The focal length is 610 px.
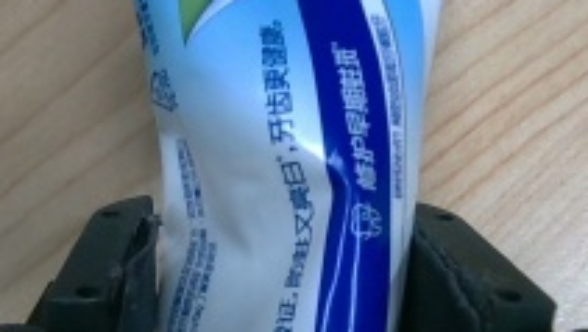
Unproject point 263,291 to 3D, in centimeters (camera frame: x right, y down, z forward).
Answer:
(-0.5, 1.8, 8.7)

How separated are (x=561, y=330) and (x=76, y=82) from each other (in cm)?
10.2

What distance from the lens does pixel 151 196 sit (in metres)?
0.115

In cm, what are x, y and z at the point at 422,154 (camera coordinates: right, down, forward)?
(2.3, -0.2, 11.8)

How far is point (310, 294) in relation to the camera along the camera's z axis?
80 mm

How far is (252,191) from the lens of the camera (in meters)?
0.088

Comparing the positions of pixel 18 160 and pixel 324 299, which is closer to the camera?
pixel 324 299

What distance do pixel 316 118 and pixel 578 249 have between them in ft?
0.201

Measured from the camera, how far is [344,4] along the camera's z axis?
9.6 cm

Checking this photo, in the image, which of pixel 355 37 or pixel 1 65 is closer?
pixel 355 37

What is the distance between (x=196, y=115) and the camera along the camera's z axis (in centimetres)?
9.1

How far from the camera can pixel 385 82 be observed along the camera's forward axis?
0.298ft

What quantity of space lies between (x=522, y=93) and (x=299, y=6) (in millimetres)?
51

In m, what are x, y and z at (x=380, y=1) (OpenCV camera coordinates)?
(0.013, -0.025, 0.099)

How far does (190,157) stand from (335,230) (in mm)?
30

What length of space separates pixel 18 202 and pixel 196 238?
4.1cm

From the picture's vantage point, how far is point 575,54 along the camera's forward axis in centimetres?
12.2

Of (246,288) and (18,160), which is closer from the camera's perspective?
(246,288)

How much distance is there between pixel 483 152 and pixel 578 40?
0.091ft

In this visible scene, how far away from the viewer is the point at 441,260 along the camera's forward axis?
0.264ft

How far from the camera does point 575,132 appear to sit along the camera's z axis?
0.392ft
